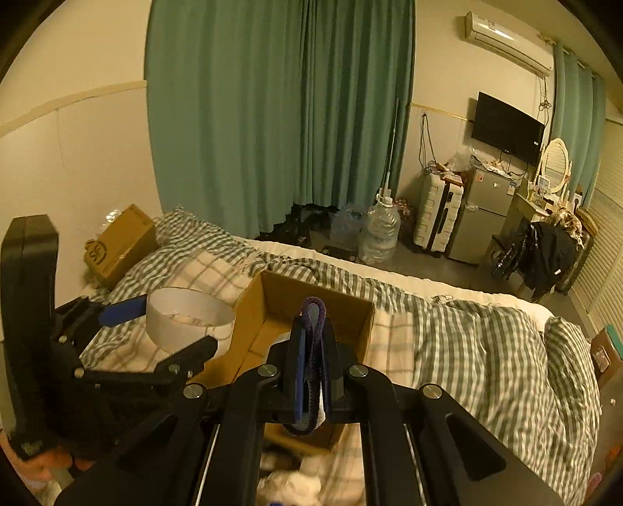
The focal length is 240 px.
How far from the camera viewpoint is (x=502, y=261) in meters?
1.015

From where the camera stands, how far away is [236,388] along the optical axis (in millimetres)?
63

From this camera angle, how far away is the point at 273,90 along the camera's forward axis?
1308 mm

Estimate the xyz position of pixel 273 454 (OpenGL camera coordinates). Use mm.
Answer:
(-53, -270, -255)

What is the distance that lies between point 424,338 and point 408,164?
1902mm

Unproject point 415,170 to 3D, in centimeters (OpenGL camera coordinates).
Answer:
(91.7, 80.4, -187.7)

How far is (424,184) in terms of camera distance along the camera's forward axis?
172.8cm

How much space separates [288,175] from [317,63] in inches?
43.26

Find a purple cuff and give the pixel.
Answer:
(311, 331)

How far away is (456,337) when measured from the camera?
1.213ft

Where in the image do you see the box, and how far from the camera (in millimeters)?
[272, 311], 429 millimeters

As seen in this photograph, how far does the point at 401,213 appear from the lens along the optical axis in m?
1.812

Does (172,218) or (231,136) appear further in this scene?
(231,136)

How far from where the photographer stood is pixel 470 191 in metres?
1.436

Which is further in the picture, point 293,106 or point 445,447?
point 293,106

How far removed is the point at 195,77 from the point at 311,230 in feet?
4.839

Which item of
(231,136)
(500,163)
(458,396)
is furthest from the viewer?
(500,163)

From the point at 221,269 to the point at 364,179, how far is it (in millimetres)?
1925

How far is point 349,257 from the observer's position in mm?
1728

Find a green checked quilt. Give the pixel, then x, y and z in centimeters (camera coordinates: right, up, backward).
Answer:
(486,350), at (32.6, -16.6, -33.7)
